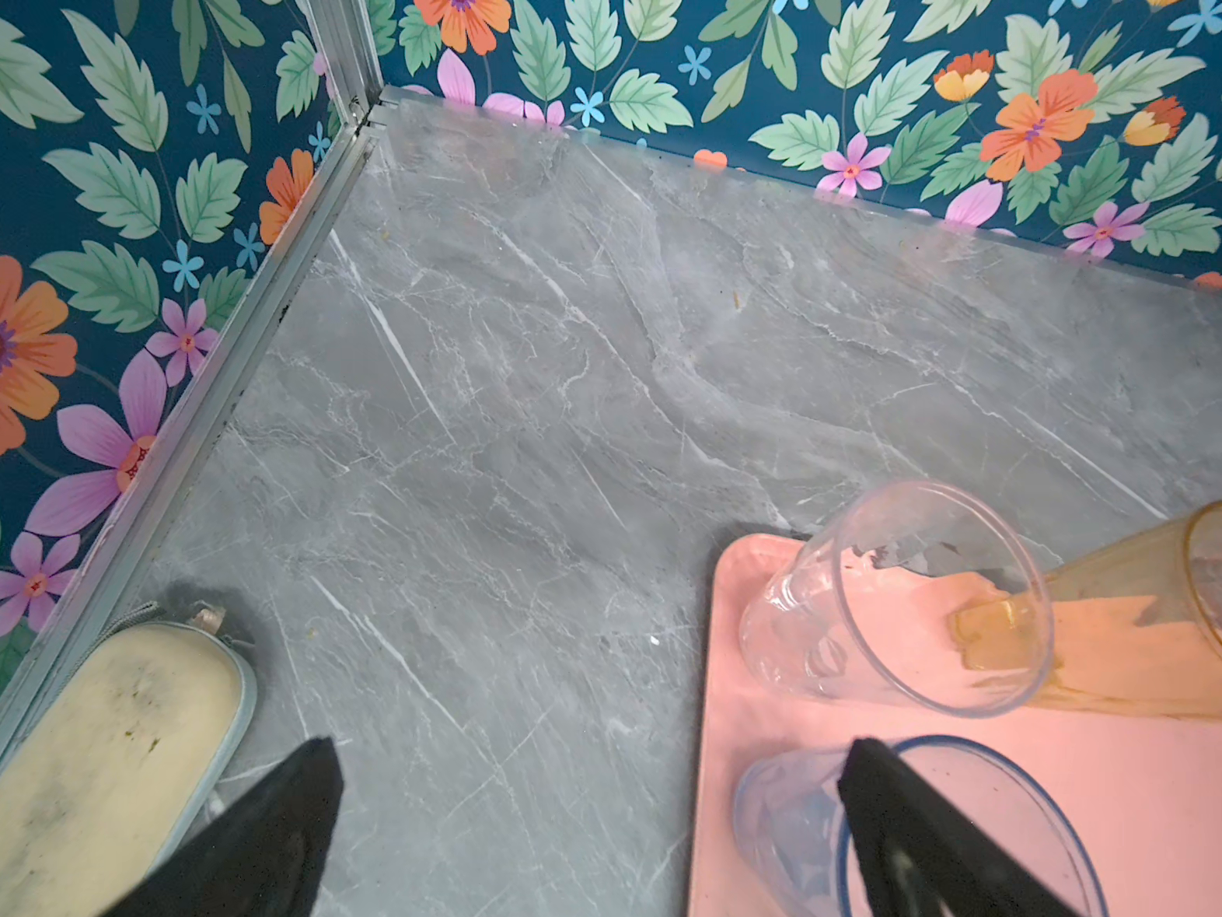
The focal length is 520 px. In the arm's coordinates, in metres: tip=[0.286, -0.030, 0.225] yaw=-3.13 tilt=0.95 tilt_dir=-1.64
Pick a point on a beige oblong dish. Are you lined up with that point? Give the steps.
Beige oblong dish: pixel (85, 811)
Where the gripper would land if lowered vertically: (559, 760)
Gap right in the picture ≈ -0.198 m
Gap up in the picture ≈ -0.018 m
Picture right, in the arm's axes = (cos(yaw), sin(yaw)) = (cos(-3.13), sin(-3.13)) = (-1.000, -0.012)
Picture up, in the arm's axes = (-sin(yaw), cos(yaw)) = (0.012, -1.000)
Move = gap right × picture right + gap up × picture up = -0.198 × (-1.000, -0.012) + (-0.018) × (0.012, -1.000) = (0.198, 0.020) m
Goal = tip + move = (0.286, -0.030) + (0.198, 0.020) = (0.484, -0.010) m
Distance to move = √(0.198² + 0.020²) = 0.199 m
Lined up (within 0.02 m)? 0.199 ≥ 0.02, so no
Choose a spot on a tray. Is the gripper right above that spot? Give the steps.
Tray: pixel (1204, 808)
Where the gripper would land if lowered vertically: (559, 760)
Gap right in the picture ≈ 0.377 m
Gap up in the picture ≈ -0.024 m
Picture right, in the arm's axes = (cos(yaw), sin(yaw)) = (cos(-3.13), sin(-3.13)) = (-1.000, -0.012)
Picture up, in the arm's axes = (-sin(yaw), cos(yaw)) = (0.012, -1.000)
Move = gap right × picture right + gap up × picture up = 0.377 × (-1.000, -0.012) + (-0.024) × (0.012, -1.000) = (-0.377, 0.019) m
Goal = tip + move = (0.286, -0.030) + (-0.377, 0.019) = (-0.091, -0.011) m
Distance to move = √((-0.377)² + 0.019²) = 0.377 m
Lined up (within 0.02 m)? 0.377 ≥ 0.02, so no
